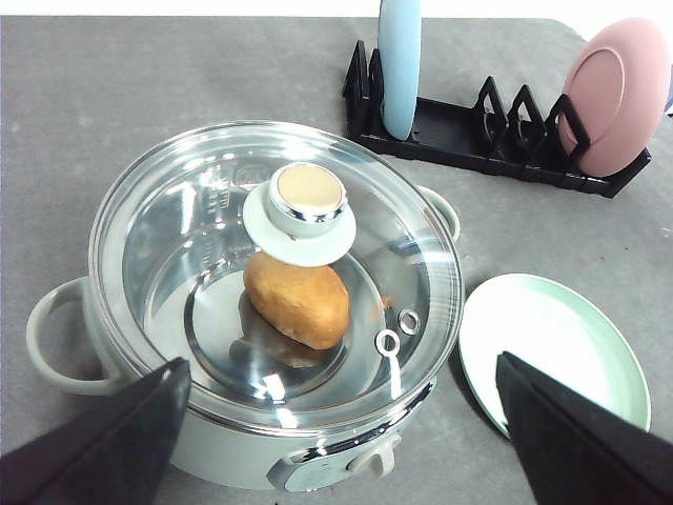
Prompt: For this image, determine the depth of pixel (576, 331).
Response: The distance between the lens and pixel (576, 331) is 0.532 meters.

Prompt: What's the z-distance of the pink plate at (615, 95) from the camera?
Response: From the lens, the pink plate at (615, 95) is about 0.583 meters away.

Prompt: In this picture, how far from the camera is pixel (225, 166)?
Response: The depth of pixel (225, 166) is 0.374 meters.

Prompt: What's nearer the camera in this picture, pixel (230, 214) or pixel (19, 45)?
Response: Between pixel (230, 214) and pixel (19, 45), the one that comes first in depth is pixel (230, 214).

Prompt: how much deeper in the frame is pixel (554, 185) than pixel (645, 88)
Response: The depth of pixel (554, 185) exceeds that of pixel (645, 88) by 0.149 meters.

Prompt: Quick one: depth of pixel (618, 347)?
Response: The camera is separated from pixel (618, 347) by 0.520 meters.

